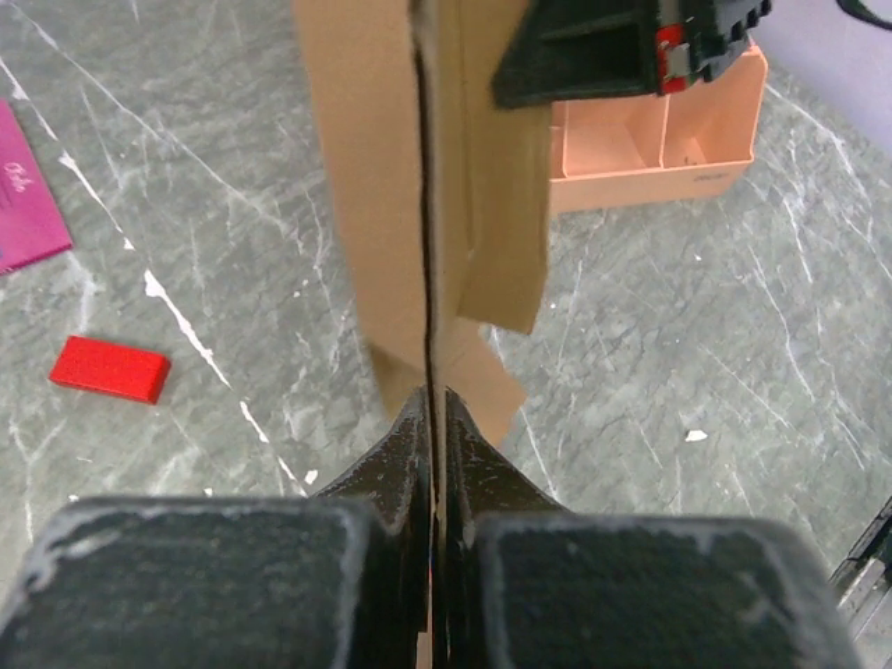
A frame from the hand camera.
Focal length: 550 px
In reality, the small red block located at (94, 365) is 3.0cm wide.
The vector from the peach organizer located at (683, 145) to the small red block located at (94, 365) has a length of 47.6cm.
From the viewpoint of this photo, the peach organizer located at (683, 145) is 46.9cm away.
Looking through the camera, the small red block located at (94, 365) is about 31.7cm away.
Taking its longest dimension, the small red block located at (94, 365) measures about 6.1cm.
